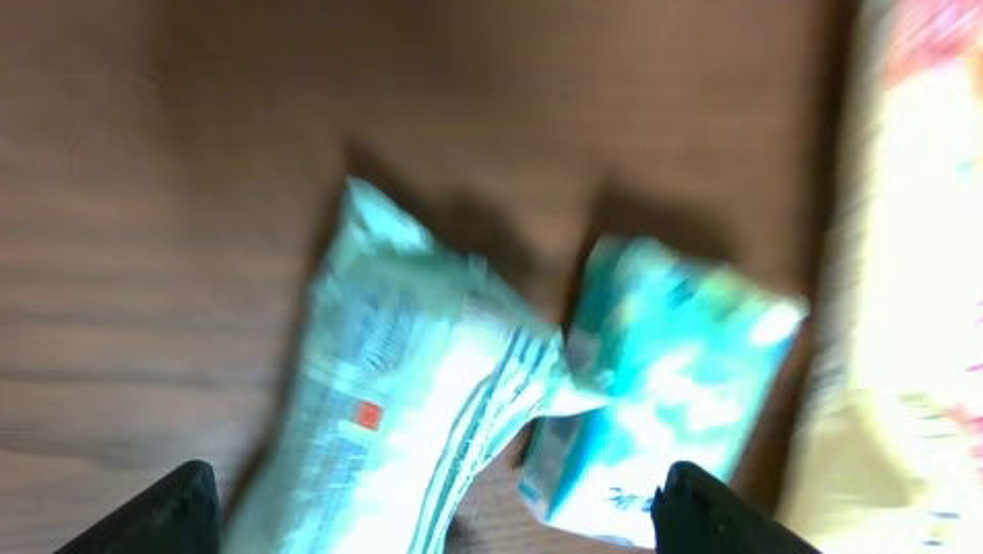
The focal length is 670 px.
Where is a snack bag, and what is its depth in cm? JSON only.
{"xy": [682, 335], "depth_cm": 16.4}
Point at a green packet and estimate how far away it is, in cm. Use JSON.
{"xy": [434, 368], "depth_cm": 14.8}
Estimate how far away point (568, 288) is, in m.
0.191
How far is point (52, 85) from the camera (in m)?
0.152
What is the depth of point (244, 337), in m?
0.171
